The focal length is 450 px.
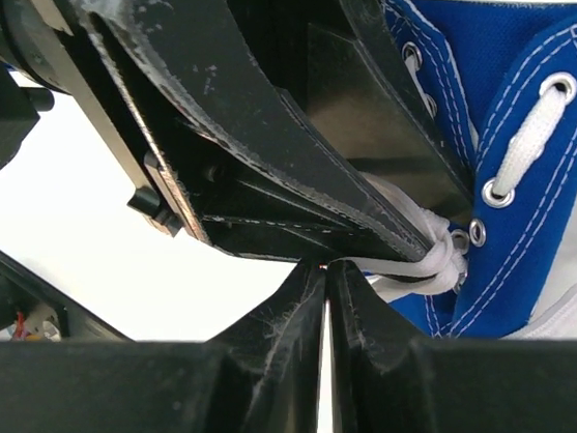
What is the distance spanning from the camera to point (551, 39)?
111 millimetres

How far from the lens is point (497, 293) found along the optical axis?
0.453 feet

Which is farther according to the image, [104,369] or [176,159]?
[176,159]

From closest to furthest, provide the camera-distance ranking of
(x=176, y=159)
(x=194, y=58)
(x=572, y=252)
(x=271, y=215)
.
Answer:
(x=194, y=58), (x=176, y=159), (x=271, y=215), (x=572, y=252)

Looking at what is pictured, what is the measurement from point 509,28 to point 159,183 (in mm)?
109

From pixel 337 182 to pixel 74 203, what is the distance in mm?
331

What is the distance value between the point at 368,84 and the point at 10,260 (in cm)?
51.2

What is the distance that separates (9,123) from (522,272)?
0.185 metres

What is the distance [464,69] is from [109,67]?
4.00 inches

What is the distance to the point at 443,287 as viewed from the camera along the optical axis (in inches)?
5.47

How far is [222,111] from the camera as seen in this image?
0.301 feet

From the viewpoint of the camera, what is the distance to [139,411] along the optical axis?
0.033 meters

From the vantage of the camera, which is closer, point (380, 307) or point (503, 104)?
point (380, 307)

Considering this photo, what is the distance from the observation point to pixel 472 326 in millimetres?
147

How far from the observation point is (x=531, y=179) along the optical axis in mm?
123

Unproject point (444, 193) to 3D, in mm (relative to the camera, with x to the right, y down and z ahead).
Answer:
(52, -8, 143)

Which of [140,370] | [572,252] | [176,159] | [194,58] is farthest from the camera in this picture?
[572,252]

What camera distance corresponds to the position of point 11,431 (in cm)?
3.2

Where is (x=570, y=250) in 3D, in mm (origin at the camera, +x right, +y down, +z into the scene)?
(112, 14, 167)

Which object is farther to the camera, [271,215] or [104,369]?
[271,215]

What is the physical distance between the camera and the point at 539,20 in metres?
0.114

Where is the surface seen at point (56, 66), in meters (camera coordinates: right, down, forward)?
(-0.050, -0.033, 0.102)

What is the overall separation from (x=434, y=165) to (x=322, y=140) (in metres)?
0.044
